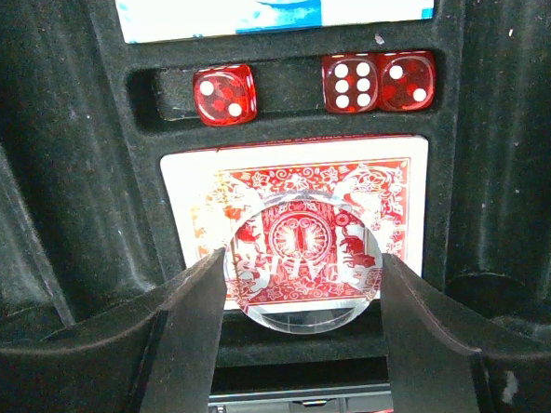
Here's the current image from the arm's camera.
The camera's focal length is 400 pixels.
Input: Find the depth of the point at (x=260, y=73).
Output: 13.9 centimetres
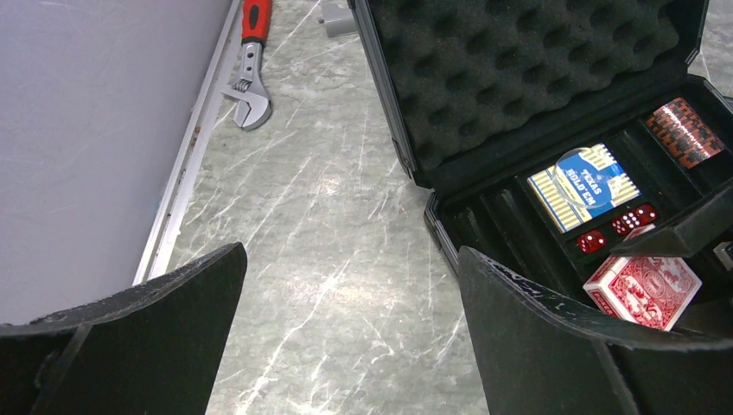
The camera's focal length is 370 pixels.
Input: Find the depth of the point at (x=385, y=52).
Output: 29.8 centimetres
